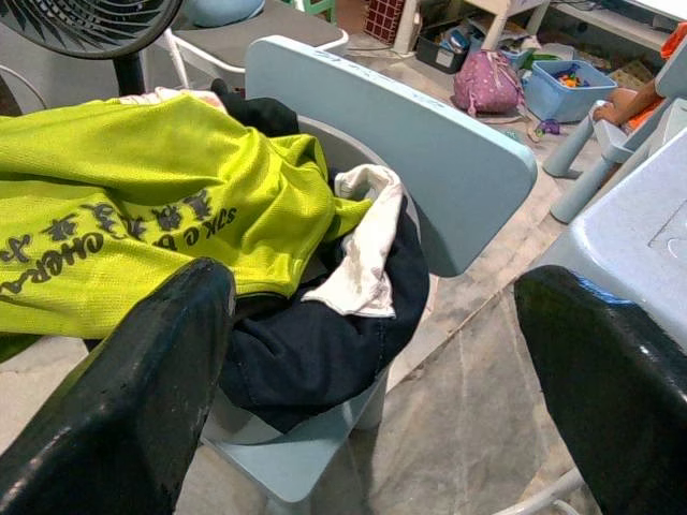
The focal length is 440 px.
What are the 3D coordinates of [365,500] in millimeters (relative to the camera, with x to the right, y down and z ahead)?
(46, 473, 824)

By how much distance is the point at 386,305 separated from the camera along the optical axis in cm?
31.9

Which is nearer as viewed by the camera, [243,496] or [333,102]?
[333,102]

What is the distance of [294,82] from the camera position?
54.1 centimetres

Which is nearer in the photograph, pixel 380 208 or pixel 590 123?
pixel 380 208

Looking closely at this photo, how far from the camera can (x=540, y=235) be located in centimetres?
134.5

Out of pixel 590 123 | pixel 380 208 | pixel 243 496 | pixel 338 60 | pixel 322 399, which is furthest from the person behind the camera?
pixel 590 123

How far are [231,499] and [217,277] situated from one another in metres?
0.839

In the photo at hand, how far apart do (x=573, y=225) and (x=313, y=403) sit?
0.190m

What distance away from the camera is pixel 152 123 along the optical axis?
355 millimetres

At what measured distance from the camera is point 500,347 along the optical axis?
107.0 centimetres

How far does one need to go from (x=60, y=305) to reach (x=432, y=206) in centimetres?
37.8

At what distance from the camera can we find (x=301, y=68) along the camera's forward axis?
52.8 centimetres

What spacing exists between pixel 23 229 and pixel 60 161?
5.5 centimetres

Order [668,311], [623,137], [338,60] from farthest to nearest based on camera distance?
[623,137], [338,60], [668,311]

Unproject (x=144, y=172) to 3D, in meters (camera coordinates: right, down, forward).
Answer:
(-0.155, -0.063, 0.341)

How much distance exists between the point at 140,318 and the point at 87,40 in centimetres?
62.1

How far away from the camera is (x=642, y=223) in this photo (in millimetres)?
191

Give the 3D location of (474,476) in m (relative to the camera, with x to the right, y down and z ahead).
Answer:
(0.271, 0.455, 0.875)

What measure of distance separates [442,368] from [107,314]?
85.5 cm

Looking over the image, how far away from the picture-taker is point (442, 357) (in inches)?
40.49

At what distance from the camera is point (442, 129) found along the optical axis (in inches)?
18.38

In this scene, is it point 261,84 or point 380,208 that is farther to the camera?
point 261,84
